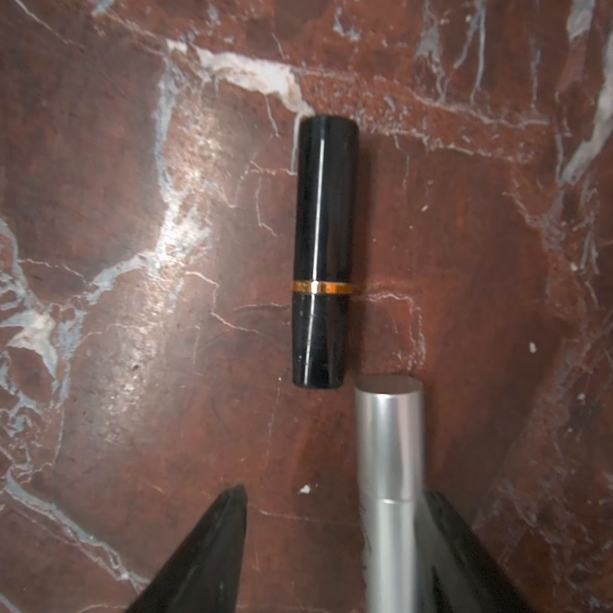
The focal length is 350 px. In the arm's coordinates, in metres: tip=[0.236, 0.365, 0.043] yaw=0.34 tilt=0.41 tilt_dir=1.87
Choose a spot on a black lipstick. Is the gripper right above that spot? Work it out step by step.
Black lipstick: pixel (323, 249)
Spot straight below the gripper: (328, 447)
Offset right in the picture ≈ -0.002 m
Offset up in the picture ≈ 0.066 m
Picture right, in the arm's axes = (cos(yaw), sin(yaw)) = (cos(0.34), sin(0.34)) = (0.943, 0.333)
Picture up, in the arm's axes = (-sin(yaw), cos(yaw)) = (-0.333, 0.943)
Move = offset right × picture right + offset up × picture up = -0.002 × (0.943, 0.333) + 0.066 × (-0.333, 0.943) = (-0.024, 0.062) m
Goal = tip + move = (0.236, 0.365) + (-0.024, 0.062) = (0.212, 0.427) m
Distance to move = √((-0.024)² + 0.062²) = 0.066 m
Lined up (within 0.02 m)? 0.066 ≥ 0.02, so no
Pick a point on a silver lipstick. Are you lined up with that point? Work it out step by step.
Silver lipstick: pixel (391, 476)
Spot straight below the gripper: (328, 447)
Offset right in the picture ≈ 0.020 m
Offset up in the picture ≈ 0.000 m
Picture right, in the arm's axes = (cos(yaw), sin(yaw)) = (cos(0.34), sin(0.34)) = (0.943, 0.333)
Picture up, in the arm's axes = (-sin(yaw), cos(yaw)) = (-0.333, 0.943)
Move = offset right × picture right + offset up × picture up = 0.020 × (0.943, 0.333) + 0.000 × (-0.333, 0.943) = (0.019, 0.007) m
Goal = tip + move = (0.236, 0.365) + (0.019, 0.007) = (0.255, 0.372) m
Distance to move = √(0.019² + 0.007²) = 0.02025 m
Lined up (within 0.02 m)? 0.02025 ≥ 0.02, so no
